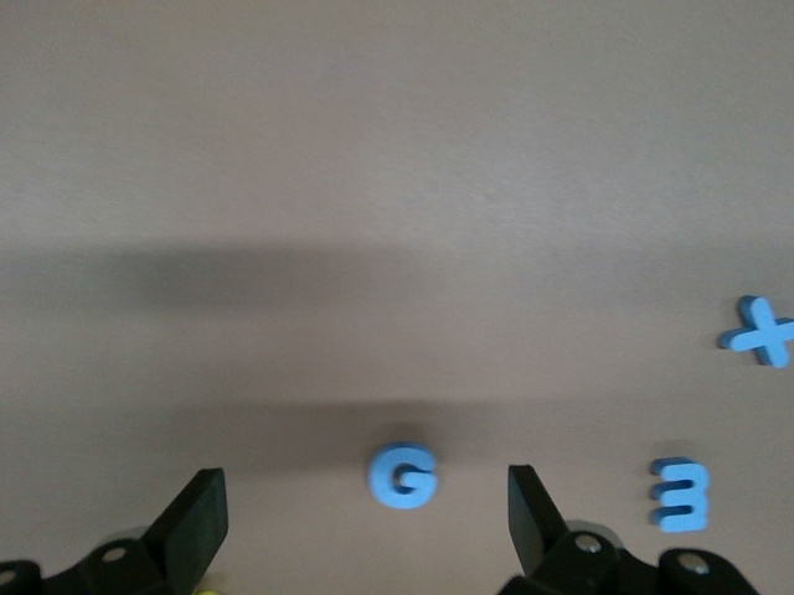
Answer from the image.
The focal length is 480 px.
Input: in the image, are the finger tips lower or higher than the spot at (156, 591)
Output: higher
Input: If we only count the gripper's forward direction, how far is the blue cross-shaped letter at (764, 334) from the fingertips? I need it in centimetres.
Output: 7.0cm
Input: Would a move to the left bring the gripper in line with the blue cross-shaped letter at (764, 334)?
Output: no
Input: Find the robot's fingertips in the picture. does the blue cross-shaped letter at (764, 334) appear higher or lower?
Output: higher
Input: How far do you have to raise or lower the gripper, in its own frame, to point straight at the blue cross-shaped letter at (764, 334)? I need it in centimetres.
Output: 3.5cm up
